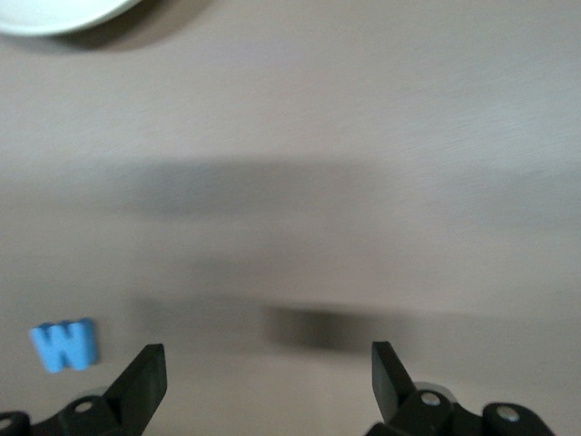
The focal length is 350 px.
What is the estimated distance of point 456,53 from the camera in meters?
0.163

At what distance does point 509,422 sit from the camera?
0.300 ft

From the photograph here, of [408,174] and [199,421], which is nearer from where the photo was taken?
[408,174]

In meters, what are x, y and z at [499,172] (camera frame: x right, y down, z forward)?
(0.099, -0.023, 0.167)

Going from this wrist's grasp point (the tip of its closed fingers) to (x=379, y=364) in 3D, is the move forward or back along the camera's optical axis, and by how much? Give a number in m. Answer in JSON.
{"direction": "back", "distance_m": 0.030}

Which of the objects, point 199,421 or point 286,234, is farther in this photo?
point 199,421

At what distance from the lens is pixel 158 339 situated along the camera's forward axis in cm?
21.4

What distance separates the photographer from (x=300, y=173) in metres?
0.184

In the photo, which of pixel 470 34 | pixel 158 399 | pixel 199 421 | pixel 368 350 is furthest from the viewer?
pixel 199 421

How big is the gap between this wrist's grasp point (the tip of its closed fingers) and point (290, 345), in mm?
39

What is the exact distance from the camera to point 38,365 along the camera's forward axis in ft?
0.769

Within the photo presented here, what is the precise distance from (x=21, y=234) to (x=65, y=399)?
114 millimetres

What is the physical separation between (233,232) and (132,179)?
0.221ft

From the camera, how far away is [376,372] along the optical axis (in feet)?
0.465

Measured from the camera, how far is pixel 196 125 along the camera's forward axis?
7.49 inches

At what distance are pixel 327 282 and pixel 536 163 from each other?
11.7 cm

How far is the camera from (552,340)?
0.174 metres

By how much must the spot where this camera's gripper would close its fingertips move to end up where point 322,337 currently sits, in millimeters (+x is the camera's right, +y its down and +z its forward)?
(28, 6, 32)

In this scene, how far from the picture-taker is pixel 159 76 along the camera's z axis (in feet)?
0.622

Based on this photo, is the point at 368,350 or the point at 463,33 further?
the point at 368,350

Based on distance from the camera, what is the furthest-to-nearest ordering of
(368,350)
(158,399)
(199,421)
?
(199,421) > (368,350) > (158,399)

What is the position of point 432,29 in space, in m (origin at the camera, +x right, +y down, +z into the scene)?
(0.066, -0.089, 0.163)

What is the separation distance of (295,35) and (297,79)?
0.021 meters

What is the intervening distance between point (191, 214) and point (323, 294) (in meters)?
0.086

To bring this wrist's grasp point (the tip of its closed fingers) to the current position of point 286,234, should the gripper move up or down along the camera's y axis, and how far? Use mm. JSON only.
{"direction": "up", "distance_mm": 51}

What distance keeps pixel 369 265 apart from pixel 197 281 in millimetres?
98

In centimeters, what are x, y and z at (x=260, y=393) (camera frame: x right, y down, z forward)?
(-1.9, 10.3, 20.7)
